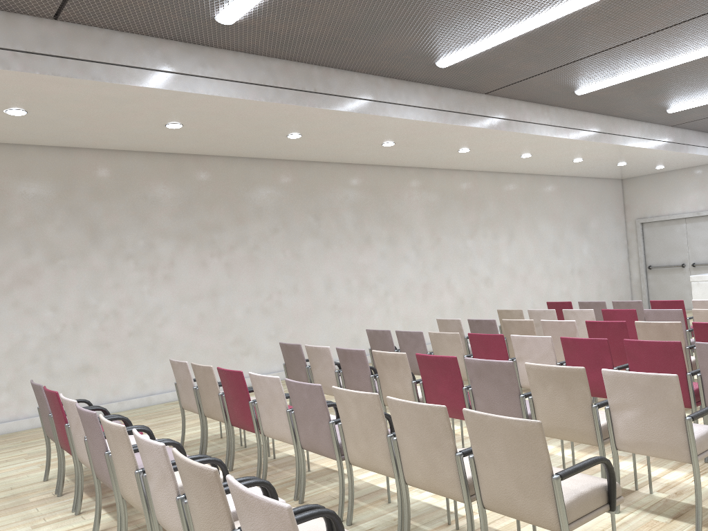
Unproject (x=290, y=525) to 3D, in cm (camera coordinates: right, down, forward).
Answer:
(-19, 79, 188)

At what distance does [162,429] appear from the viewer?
688 cm

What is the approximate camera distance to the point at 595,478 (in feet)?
9.94

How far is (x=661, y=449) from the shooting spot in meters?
3.51

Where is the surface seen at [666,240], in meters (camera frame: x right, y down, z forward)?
(7.89, -0.63, 15.49)

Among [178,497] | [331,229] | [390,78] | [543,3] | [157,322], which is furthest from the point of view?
[331,229]

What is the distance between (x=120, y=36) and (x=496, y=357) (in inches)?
184

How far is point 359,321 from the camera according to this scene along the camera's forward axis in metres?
10.7

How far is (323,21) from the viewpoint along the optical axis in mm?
5857

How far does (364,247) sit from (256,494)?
8.93 meters

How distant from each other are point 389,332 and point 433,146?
388cm

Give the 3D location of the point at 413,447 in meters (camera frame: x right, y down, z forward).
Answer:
(0.32, 0.97, 3.28)

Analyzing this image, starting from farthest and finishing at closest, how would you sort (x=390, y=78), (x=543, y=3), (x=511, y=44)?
(x=390, y=78) > (x=511, y=44) > (x=543, y=3)

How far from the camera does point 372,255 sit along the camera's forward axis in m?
10.9

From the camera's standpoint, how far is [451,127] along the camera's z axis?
855 cm

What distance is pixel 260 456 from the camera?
15.8 feet

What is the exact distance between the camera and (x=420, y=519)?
3.86 m

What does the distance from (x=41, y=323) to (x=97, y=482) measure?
4.34 m

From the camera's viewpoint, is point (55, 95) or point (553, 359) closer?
point (553, 359)

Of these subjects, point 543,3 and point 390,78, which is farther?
point 390,78

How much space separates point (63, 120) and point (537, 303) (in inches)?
410

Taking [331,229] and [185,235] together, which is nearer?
[185,235]

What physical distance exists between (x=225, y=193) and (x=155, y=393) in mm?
3071
